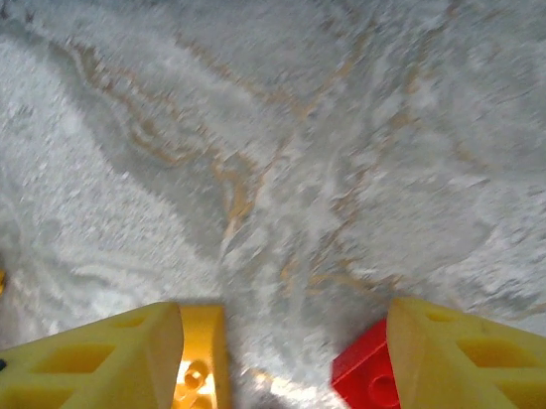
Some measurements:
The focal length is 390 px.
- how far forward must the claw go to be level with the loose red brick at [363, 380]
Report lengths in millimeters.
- ~32 mm
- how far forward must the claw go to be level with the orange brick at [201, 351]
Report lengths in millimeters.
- ~48 mm
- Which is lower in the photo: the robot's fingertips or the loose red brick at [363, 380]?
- the loose red brick at [363, 380]
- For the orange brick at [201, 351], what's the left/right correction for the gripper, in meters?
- left: 0.035 m
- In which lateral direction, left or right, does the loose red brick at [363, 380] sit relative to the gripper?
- right
